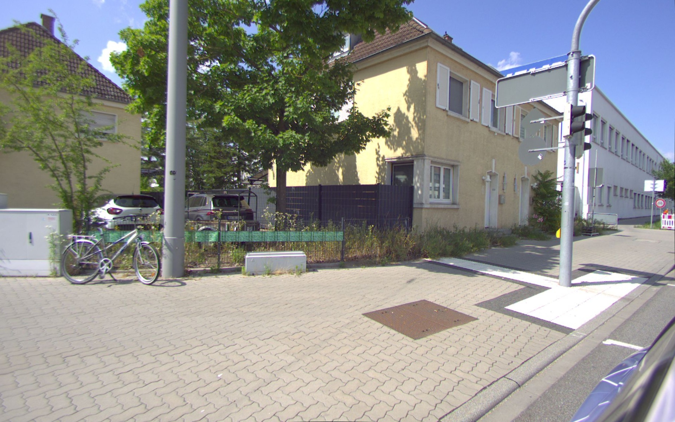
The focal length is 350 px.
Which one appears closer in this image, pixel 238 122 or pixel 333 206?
pixel 238 122

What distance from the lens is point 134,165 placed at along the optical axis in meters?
45.9

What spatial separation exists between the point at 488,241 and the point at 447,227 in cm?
132

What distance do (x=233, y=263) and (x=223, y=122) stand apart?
9.58 feet

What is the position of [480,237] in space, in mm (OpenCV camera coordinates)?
(4281, 844, 10130)

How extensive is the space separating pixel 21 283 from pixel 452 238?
8.71 meters

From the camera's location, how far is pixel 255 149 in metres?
9.93

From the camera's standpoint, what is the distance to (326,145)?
892 centimetres

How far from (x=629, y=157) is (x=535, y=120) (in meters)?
38.9

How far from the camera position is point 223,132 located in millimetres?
9163

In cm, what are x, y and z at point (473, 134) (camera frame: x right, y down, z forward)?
(498, -248, 1238)

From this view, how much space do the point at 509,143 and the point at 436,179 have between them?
205 inches

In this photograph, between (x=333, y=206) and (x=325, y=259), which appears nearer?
(x=325, y=259)

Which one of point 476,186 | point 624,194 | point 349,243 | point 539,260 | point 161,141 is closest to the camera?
point 349,243

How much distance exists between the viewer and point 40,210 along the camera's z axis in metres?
5.98

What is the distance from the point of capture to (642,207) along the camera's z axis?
140 ft

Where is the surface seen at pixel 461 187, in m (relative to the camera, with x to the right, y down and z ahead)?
(4.43, -0.63, 12.00)

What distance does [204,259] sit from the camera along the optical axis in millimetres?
6992

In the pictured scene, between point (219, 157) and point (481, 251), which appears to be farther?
point (219, 157)

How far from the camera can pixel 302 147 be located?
836 cm

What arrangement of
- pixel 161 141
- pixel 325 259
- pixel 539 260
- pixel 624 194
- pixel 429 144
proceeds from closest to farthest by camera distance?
1. pixel 325 259
2. pixel 539 260
3. pixel 429 144
4. pixel 624 194
5. pixel 161 141

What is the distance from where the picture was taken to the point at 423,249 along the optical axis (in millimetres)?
8579

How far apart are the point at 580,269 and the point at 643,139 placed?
4723cm
